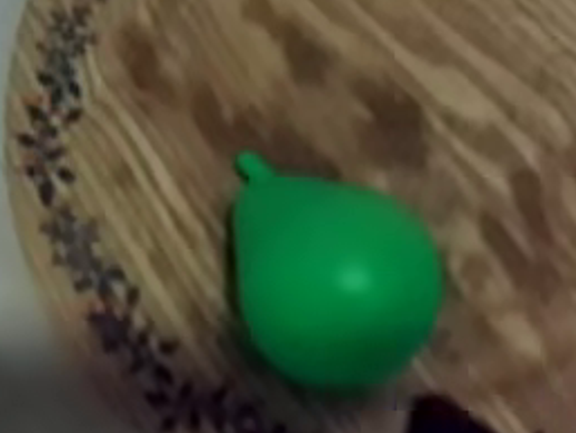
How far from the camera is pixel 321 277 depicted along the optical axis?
11.56 inches

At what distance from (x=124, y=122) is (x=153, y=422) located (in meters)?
0.126

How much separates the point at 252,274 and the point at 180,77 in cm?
10.0

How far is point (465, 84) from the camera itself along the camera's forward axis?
348mm

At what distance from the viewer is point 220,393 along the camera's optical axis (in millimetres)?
346

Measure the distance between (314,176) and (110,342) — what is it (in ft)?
0.353

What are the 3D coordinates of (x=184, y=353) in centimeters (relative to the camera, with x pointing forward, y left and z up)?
(34.8, 4.1, -5.6)

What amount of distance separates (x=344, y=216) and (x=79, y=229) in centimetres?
11.7

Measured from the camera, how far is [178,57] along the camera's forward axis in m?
0.359

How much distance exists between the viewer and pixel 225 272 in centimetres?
35.0

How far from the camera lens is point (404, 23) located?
352 millimetres

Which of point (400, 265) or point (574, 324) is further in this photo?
point (574, 324)

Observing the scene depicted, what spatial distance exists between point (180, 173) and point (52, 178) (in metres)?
0.054

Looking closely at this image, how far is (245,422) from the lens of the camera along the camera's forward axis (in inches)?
13.57

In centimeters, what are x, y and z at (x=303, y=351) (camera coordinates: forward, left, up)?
(30.0, -0.6, -4.7)

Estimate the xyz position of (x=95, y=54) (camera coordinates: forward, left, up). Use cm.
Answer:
(35.8, 8.1, 6.9)

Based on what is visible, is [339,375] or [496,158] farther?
[496,158]

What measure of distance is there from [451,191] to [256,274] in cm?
9.2

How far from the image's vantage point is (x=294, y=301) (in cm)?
29.5

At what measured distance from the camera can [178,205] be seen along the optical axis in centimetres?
35.3
